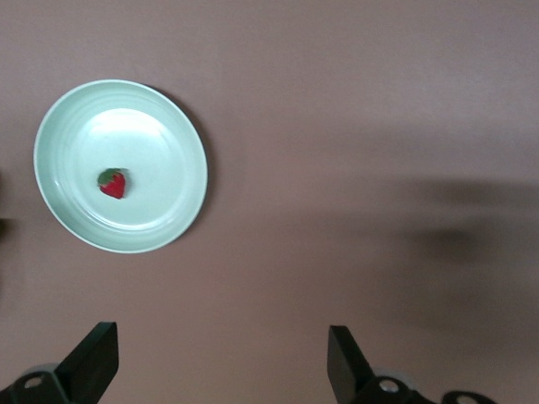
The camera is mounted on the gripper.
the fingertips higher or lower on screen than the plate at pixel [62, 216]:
lower
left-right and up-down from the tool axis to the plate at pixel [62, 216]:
20.9 centimeters to the left and 3.1 centimeters up
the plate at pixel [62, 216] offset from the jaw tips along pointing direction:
26.3 centimeters
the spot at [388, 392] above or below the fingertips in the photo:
below
